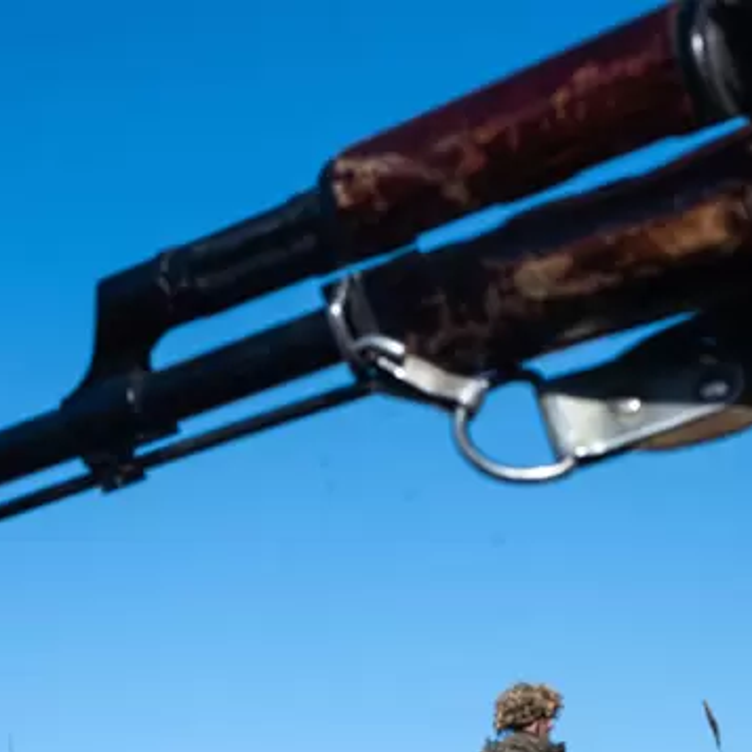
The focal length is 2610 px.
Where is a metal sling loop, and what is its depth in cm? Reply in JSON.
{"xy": [432, 382], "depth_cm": 84.7}
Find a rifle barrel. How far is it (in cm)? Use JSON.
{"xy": [49, 441], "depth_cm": 93.3}
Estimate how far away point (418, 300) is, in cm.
84.9
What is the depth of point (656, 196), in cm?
80.1
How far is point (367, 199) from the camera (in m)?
0.855
